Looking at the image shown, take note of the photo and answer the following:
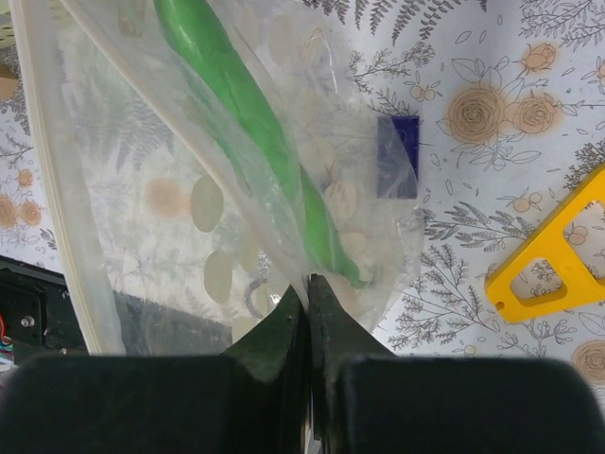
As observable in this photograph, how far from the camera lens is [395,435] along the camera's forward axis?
0.03m

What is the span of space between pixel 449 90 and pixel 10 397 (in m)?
0.33

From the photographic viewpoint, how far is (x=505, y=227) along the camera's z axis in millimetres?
317

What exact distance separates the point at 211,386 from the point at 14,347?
1.987 feet

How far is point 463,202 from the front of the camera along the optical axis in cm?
32.2

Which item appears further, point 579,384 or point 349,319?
point 349,319

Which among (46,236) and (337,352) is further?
(46,236)

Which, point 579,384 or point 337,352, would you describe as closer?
point 579,384

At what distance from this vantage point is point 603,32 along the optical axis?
0.27 m

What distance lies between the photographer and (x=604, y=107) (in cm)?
28.2

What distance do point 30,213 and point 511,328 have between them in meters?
0.50

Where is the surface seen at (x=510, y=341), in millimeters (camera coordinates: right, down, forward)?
(173, 96, 333)

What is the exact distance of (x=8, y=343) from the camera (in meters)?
0.51

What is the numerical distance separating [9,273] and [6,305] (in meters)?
0.04

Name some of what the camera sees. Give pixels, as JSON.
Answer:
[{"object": "green toy food", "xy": [254, 117]}, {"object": "pale zipper", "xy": [50, 180]}, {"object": "clear dotted bag", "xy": [191, 203]}]

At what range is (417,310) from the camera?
351mm

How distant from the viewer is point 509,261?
31.3 centimetres

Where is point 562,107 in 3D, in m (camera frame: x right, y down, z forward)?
(0.188, -0.086, 0.289)
